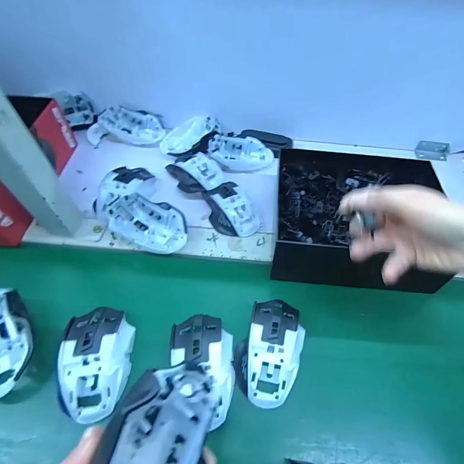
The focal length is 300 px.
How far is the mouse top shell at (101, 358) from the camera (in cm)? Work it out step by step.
Edges: (101, 306), (86, 424)
True size: about 12.5 cm
Apparent size = sqrt((101 - 86)^2 + (424 - 306)^2) = 119 px
Depth = focal length * true size / apparent size = 300 * 12.5 / 119 = 31.5 cm
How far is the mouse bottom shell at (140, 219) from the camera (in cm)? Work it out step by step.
Edges: (104, 209), (187, 237)
True size: about 12.4 cm
Apparent size = sqrt((187 - 104)^2 + (237 - 209)^2) = 88 px
Depth = focal length * true size / apparent size = 300 * 12.4 / 88 = 42.3 cm
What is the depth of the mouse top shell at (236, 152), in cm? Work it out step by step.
Edges: (207, 151), (274, 157)
True size: about 11.9 cm
Apparent size = sqrt((274 - 207)^2 + (157 - 151)^2) = 67 px
Depth = focal length * true size / apparent size = 300 * 11.9 / 67 = 53.3 cm
